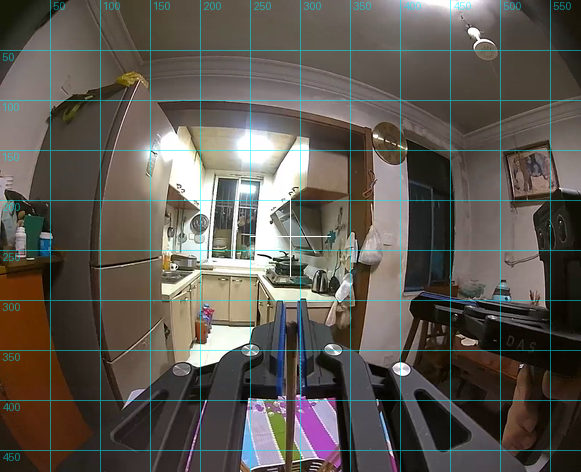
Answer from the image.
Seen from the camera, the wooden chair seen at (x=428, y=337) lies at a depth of 5.2 feet.
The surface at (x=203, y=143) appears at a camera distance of 7.6 feet.
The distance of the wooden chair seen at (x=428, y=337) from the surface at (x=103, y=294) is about 7.2 feet.
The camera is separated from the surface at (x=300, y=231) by 8.0 feet.
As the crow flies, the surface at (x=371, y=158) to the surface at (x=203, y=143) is 6.2 feet.
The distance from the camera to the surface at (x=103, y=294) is 1.8 feet.
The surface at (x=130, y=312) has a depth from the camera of 2.4 feet.
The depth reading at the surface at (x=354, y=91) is 4.6 feet.
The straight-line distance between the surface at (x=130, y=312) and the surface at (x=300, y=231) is 6.3 feet.
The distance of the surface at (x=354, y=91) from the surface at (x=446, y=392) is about 8.7 feet.
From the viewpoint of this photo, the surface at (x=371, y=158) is 4.8 feet away.
